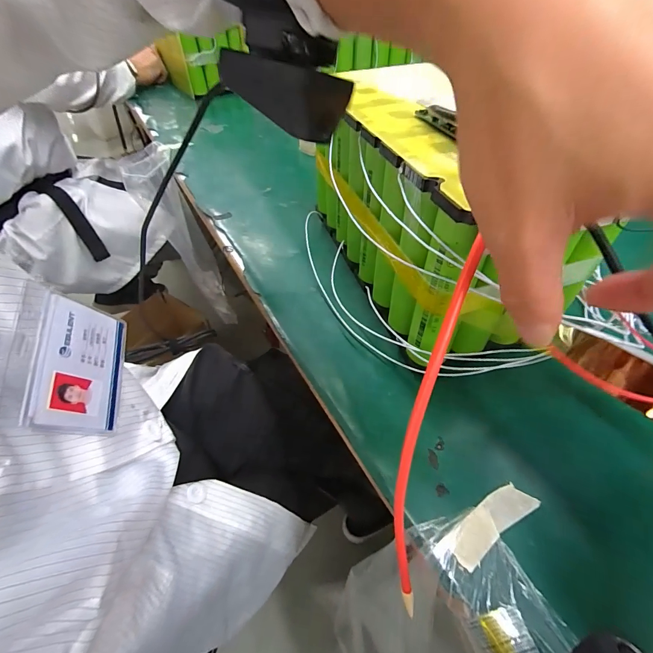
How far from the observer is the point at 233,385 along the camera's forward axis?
16.66 inches

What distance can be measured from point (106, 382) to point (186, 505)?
0.509 feet

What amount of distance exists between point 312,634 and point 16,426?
65.9 centimetres

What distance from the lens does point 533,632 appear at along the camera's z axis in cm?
16.5

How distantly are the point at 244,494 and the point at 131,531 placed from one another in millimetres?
162

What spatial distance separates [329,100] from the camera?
0.159 metres

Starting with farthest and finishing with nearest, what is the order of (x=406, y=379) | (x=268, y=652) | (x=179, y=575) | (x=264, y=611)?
(x=264, y=611), (x=268, y=652), (x=179, y=575), (x=406, y=379)

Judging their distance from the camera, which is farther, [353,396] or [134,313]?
[134,313]

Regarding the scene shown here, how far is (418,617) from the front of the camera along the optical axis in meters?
0.361

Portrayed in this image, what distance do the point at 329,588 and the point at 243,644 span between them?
0.595 ft

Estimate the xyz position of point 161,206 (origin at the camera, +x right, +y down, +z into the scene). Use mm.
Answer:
(-358, -261, 746)

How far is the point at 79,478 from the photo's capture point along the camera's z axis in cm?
23.7

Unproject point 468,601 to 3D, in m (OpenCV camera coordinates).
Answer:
(0.073, 0.142, 0.177)

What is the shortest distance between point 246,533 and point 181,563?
0.064 m

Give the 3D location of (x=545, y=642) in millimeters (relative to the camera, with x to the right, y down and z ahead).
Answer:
(103, 149, 162)

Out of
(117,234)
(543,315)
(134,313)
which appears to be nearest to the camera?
(543,315)

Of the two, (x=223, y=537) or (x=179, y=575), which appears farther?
(x=223, y=537)

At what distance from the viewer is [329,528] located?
811mm

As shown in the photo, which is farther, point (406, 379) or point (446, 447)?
point (406, 379)

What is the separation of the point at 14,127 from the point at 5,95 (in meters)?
0.624

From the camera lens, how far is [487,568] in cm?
18.7

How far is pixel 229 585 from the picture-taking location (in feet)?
1.102

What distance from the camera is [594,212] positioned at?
0.335 feet
